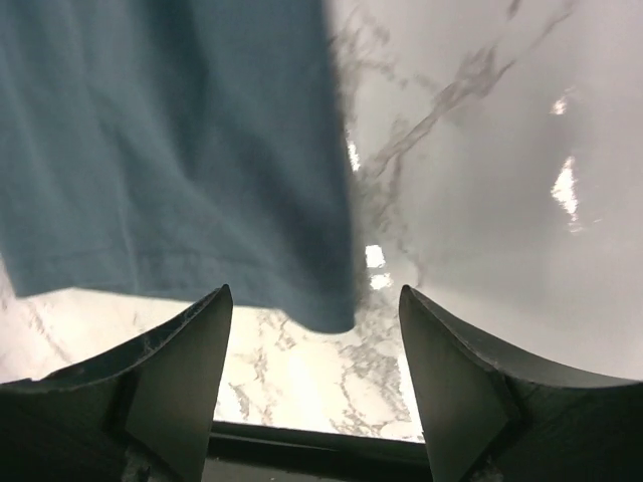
Tell me how far into the scene pixel (567, 44) sits, measured from the camera.
Its depth is about 11.1 cm.
Pixel (204, 396) to pixel (560, 268), how far?
Around 12.4 cm, point to point.
Estimate depth: pixel (397, 274).
Close to 16.2 cm.
Which is closer to where the photo was taken from, pixel (227, 255) or pixel (204, 396)?
The closer one is pixel (204, 396).
